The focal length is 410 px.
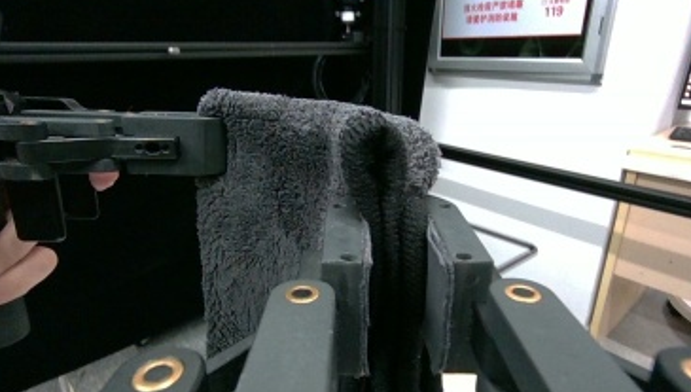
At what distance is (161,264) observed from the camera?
1.322m

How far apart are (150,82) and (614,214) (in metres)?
1.424

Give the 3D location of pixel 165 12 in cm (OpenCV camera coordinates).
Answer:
(-46.1, -47.1, 106.5)

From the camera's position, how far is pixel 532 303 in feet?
0.219

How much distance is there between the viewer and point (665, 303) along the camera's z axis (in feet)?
5.413

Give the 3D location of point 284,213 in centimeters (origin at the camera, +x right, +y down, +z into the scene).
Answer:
(-2.3, 0.6, 15.7)

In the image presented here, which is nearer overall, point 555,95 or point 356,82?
point 555,95

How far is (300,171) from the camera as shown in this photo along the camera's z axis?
0.152 meters

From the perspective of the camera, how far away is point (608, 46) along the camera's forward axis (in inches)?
45.13

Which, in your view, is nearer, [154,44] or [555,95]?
[154,44]

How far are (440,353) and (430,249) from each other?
21 mm

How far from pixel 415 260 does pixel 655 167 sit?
4.394 ft

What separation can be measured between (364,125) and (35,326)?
4.685 ft

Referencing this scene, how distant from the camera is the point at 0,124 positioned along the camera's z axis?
5.47 inches

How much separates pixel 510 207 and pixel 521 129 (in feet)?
0.951

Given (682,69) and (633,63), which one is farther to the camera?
(682,69)

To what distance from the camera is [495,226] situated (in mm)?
1572

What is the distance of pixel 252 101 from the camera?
16.9 centimetres

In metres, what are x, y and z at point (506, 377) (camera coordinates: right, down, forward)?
(0.026, 0.029, 0.065)

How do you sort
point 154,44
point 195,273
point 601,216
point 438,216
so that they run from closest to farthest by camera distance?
point 438,216, point 154,44, point 601,216, point 195,273

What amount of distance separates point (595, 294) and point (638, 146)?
1.641ft

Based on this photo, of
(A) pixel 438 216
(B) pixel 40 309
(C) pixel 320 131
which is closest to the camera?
(A) pixel 438 216

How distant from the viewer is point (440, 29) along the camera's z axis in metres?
1.537
